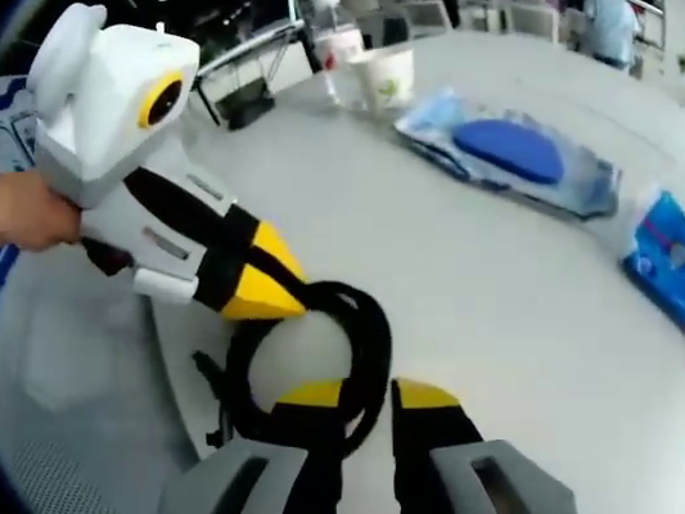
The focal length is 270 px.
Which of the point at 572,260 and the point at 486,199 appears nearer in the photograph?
the point at 572,260

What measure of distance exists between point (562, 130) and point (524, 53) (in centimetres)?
47.4

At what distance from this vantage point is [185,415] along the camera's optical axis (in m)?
0.142

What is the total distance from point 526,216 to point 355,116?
249 mm

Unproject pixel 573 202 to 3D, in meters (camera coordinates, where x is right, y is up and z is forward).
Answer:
(0.165, 0.040, 0.141)

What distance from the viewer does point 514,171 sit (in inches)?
7.09

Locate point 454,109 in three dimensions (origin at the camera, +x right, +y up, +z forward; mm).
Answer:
(117, 160, 246)

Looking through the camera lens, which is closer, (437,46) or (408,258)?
(408,258)

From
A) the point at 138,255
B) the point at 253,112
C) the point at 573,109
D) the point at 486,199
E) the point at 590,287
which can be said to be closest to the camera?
the point at 138,255

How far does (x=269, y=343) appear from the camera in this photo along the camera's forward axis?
0.160m

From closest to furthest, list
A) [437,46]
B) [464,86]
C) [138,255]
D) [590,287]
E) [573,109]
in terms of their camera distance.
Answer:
[138,255] < [590,287] < [573,109] < [464,86] < [437,46]

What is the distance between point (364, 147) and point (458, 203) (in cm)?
12.5

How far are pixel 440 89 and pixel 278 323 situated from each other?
374mm

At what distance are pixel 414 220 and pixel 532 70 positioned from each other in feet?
1.582

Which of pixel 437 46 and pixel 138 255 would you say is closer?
pixel 138 255

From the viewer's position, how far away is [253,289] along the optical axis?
0.131 metres

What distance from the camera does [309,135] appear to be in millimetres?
319

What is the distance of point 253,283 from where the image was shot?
13.3 centimetres

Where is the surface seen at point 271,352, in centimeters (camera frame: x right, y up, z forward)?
(-4.4, -5.8, 15.6)

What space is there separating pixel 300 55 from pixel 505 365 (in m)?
0.965

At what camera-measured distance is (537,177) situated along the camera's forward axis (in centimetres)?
16.7

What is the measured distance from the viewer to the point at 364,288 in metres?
0.165

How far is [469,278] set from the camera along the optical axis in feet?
0.484
